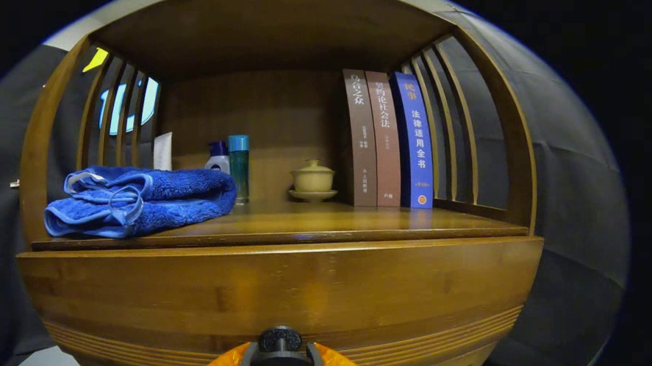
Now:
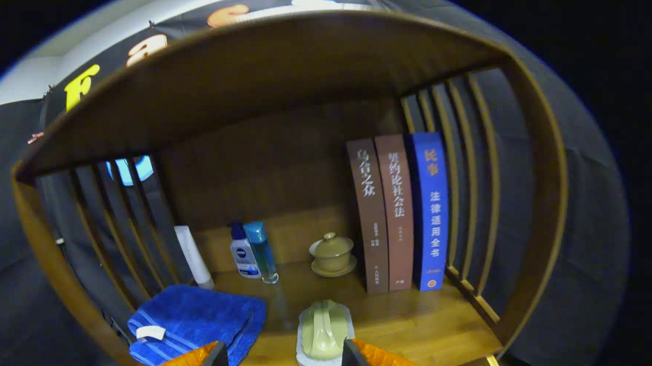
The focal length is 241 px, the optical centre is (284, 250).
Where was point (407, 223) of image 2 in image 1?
[393, 134]
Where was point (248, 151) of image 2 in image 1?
[250, 92]
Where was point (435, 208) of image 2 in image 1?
[417, 123]
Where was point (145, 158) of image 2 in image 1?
[154, 89]
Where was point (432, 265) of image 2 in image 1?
[420, 178]
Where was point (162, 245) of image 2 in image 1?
[137, 152]
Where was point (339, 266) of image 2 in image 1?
[322, 186]
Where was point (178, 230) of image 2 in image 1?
[157, 140]
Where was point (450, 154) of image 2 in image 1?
[426, 95]
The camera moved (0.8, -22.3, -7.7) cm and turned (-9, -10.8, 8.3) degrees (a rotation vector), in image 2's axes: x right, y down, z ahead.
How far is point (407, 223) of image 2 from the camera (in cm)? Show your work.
In image 1: (393, 134)
Lens distortion: too large to triangulate
Estimated depth ≈ 29.9 cm
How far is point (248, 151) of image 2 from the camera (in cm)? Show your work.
In image 1: (250, 92)
Lens distortion: too large to triangulate
Estimated depth ≈ 43.5 cm
